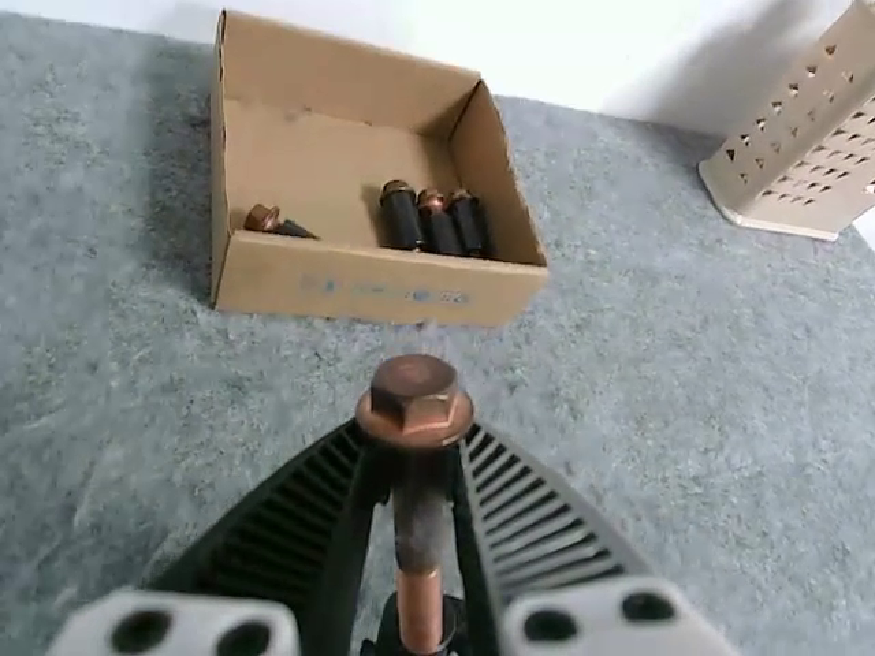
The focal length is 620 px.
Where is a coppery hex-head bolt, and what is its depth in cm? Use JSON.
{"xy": [414, 406], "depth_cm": 11.3}
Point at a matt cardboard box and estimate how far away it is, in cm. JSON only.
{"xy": [323, 116], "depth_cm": 38.1}
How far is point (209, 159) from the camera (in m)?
0.331
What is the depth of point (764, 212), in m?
0.497
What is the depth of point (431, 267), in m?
0.279
